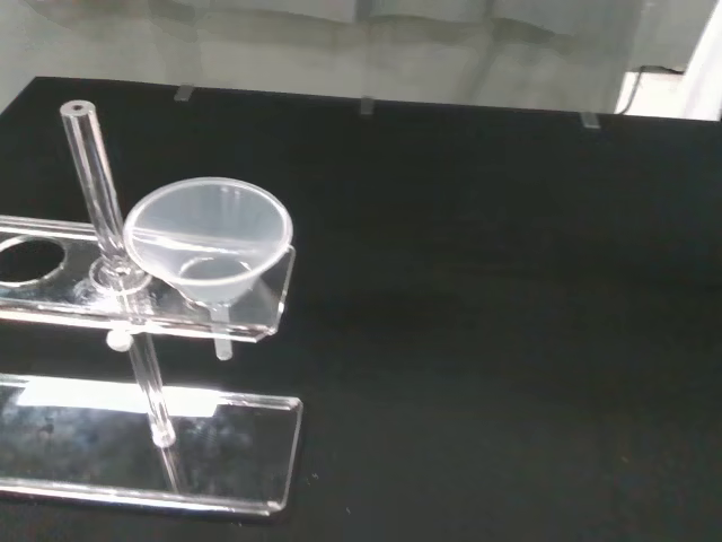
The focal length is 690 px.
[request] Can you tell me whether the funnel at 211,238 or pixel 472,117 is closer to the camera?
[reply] funnel at 211,238
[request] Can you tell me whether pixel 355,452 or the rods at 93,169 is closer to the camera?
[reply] rods at 93,169
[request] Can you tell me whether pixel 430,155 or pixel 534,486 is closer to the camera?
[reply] pixel 534,486
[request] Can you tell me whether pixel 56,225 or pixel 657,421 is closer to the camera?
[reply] pixel 56,225
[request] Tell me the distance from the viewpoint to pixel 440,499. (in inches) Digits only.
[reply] 19.6
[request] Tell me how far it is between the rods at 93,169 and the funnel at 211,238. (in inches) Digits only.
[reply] 3.0
